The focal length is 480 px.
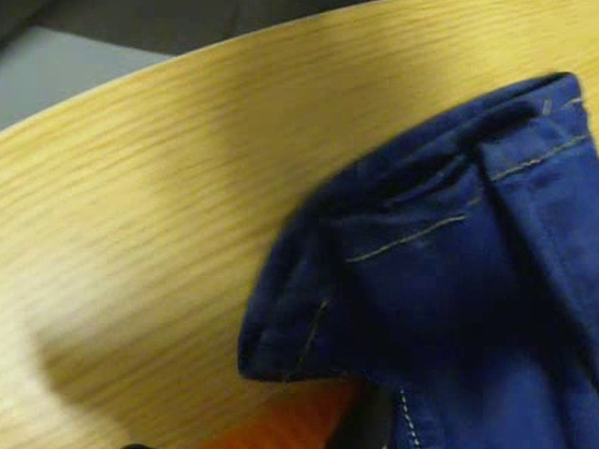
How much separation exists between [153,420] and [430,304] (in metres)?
0.108

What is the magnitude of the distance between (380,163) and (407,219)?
0.024 meters

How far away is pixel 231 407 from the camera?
0.466 feet

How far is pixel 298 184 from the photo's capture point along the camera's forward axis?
0.509 feet

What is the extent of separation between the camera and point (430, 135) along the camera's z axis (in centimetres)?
16.5

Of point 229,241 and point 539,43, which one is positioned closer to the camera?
point 229,241

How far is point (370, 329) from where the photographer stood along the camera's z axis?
15.6 cm

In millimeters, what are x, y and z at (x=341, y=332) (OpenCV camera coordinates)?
(12, 40, 153)

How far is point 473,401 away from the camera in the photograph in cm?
16.1

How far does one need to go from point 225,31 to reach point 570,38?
555 millimetres

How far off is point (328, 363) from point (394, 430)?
0.039 meters

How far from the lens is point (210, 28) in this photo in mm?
634

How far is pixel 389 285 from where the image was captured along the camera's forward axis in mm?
157

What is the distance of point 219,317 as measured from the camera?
14.4 cm

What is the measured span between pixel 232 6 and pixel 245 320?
0.589 m

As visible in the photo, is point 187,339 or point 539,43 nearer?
point 187,339

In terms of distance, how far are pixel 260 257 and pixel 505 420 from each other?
0.390ft

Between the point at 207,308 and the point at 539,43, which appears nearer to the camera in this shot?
the point at 207,308

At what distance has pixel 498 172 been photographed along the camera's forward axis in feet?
0.541

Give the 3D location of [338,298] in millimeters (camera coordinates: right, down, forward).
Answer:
(12, 27, 153)

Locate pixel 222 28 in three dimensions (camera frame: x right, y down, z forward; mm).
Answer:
(-138, -311, 641)
